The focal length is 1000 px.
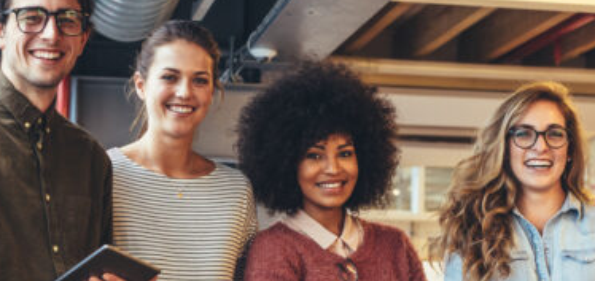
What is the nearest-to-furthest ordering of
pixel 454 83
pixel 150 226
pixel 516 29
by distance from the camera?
pixel 150 226 → pixel 516 29 → pixel 454 83

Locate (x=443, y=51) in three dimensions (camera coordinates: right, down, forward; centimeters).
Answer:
(107, -65, 734)

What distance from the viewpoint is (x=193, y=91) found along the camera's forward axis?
244 centimetres

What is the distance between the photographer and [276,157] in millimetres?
2693

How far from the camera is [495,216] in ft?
7.67

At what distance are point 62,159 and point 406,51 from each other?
5.24m

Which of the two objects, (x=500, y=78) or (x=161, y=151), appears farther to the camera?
(x=500, y=78)

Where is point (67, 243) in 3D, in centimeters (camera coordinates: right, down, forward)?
(-45, 20, 199)

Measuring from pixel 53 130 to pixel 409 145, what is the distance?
7295 mm

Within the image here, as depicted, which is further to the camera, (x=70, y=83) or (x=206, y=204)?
(x=70, y=83)

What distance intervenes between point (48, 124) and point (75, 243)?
25 centimetres

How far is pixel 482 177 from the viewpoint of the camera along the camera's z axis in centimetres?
240

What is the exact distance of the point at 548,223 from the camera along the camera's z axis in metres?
2.30

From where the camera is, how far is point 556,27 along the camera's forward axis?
6.47m

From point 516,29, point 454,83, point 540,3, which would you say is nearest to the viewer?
point 540,3

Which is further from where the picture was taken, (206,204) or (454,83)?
(454,83)

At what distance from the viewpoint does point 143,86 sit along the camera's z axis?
2.53 m

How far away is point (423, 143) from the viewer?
919 centimetres

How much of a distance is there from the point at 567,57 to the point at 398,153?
461 centimetres

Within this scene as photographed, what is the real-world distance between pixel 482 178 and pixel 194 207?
27.4 inches

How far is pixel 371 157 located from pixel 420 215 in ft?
30.7

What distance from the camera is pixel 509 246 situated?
89.7 inches

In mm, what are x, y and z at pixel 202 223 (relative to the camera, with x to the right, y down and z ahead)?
(-225, 198, 2405)
